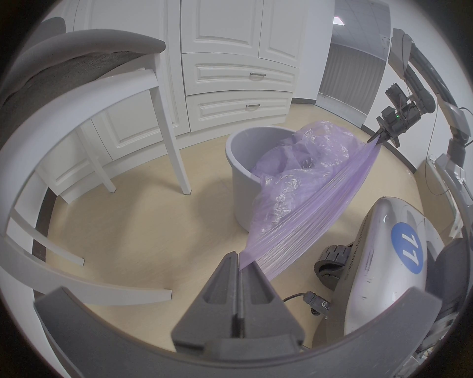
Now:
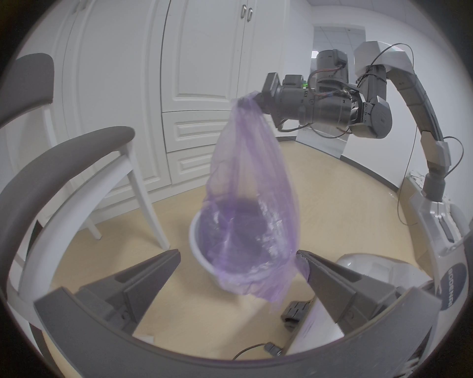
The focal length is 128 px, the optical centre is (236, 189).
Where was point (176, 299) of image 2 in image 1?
[198, 245]
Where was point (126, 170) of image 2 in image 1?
[152, 84]
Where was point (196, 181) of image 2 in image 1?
[215, 131]
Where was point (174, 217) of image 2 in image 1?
[193, 164]
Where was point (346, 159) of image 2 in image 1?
[367, 129]
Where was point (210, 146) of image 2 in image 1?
[231, 92]
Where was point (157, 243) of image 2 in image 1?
[178, 188]
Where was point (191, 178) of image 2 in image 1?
[210, 126]
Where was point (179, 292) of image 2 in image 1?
[202, 238]
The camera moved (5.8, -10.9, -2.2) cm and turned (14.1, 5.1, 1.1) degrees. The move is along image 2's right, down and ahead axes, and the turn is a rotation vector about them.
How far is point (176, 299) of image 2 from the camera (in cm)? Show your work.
In image 1: (198, 245)
Lens distortion: too large to triangulate
Depth by eye: about 30.2 cm
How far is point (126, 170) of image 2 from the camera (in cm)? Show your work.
In image 1: (152, 84)
Lens distortion: too large to triangulate
Depth by eye: about 21.8 cm
